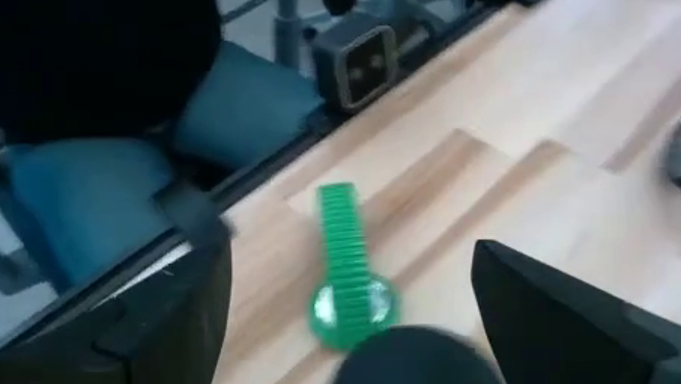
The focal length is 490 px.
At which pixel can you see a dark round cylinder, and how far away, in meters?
(423, 383), 0.118 meters

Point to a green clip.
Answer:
(343, 277)

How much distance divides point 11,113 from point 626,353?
2.276ft

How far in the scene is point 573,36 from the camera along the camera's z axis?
35.1 cm

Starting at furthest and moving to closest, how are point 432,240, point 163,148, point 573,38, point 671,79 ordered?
point 163,148 > point 573,38 > point 671,79 > point 432,240

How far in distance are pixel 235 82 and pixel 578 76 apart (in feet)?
1.54

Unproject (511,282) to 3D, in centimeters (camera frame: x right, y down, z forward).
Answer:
(3.1, 1.6, 9.2)

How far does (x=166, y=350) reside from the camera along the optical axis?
0.07m

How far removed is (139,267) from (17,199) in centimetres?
50.9

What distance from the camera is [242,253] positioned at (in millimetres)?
265

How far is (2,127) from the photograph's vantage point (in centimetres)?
61.1

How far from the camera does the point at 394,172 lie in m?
0.29

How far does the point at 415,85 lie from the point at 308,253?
146 mm

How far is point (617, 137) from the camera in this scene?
290 mm

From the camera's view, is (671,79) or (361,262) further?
(671,79)

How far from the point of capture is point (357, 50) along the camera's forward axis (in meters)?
0.29

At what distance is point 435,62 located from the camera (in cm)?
35.0

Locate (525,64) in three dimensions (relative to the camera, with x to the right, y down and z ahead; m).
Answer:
(0.125, -0.087, 0.338)

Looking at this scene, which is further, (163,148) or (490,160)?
(163,148)
